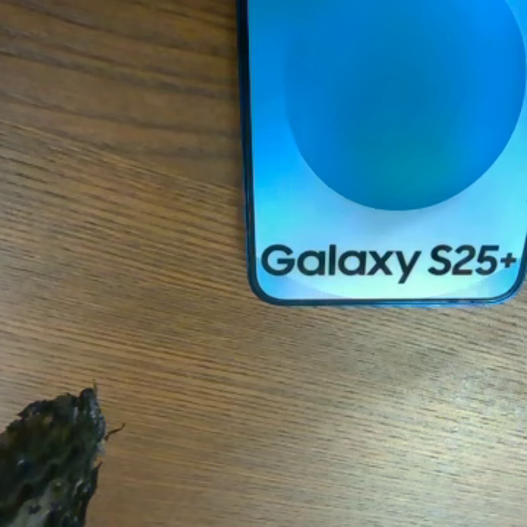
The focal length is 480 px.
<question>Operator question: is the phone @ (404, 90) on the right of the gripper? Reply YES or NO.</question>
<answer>YES</answer>
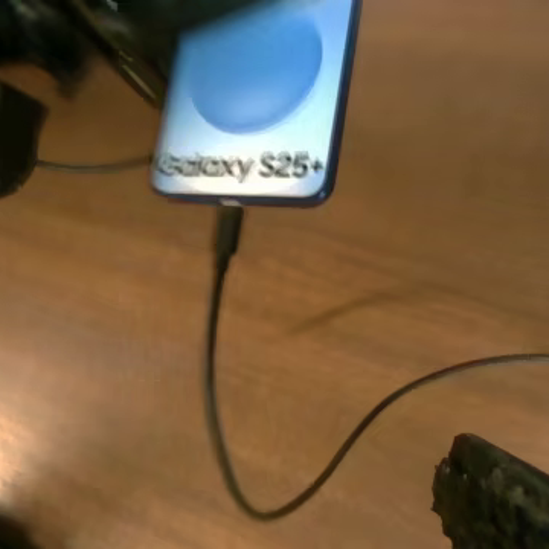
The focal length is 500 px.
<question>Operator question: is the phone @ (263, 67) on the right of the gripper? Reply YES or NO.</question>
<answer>YES</answer>
